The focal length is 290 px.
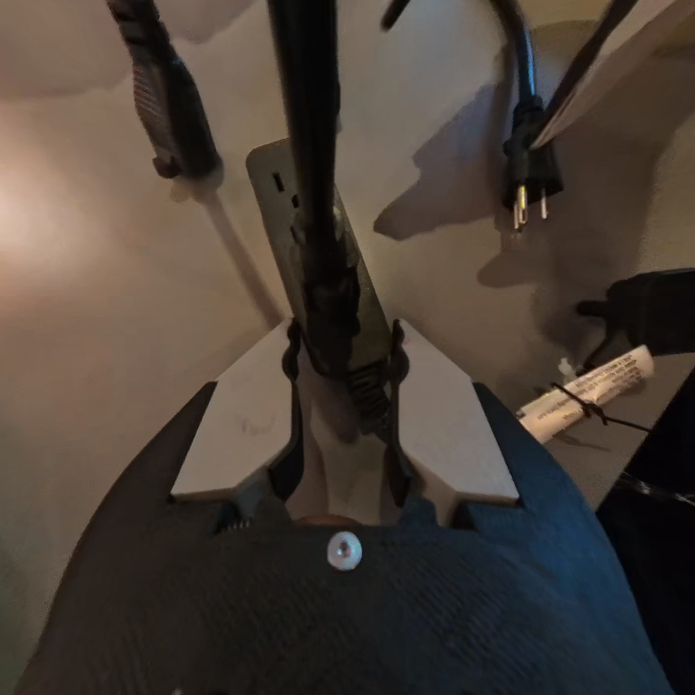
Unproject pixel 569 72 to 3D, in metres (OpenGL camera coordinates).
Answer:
(0.072, 0.089, -0.094)

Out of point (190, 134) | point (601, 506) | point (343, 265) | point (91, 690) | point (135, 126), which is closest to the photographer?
point (91, 690)

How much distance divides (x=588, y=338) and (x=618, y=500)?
0.485 feet

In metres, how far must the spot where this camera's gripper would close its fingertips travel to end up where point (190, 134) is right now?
0.12

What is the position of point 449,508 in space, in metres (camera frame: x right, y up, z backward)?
(0.022, -0.035, -0.064)

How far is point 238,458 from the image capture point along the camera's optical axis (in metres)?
0.07

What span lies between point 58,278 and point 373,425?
7.39 inches

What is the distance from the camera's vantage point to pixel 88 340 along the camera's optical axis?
0.15m

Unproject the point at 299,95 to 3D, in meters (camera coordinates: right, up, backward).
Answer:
(-0.007, 0.038, -0.044)

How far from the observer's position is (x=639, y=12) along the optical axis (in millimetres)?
80

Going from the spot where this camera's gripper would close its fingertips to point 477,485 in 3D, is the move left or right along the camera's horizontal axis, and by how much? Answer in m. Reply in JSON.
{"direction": "right", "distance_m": 0.029}

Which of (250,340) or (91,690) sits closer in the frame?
(91,690)

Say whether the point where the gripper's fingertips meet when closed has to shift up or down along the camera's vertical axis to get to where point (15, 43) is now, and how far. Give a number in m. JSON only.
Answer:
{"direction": "up", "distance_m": 0.176}

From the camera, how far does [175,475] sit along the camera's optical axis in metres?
0.07

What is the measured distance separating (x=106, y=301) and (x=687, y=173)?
337 mm

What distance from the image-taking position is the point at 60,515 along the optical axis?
0.14m

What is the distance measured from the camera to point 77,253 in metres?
0.16

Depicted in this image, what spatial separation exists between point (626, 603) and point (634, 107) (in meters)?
0.26

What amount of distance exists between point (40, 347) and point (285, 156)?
0.16 metres

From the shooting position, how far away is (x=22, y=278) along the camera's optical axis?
15.9 cm

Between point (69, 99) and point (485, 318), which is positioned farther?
point (69, 99)

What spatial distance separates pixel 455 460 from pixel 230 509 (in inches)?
2.02

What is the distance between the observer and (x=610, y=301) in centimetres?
13.1

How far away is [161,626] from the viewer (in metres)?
0.04

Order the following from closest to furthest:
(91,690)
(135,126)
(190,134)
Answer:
(91,690) < (190,134) < (135,126)

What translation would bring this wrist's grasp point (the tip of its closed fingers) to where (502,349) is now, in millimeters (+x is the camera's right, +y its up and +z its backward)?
(83, -15, -2)

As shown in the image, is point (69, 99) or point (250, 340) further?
point (69, 99)
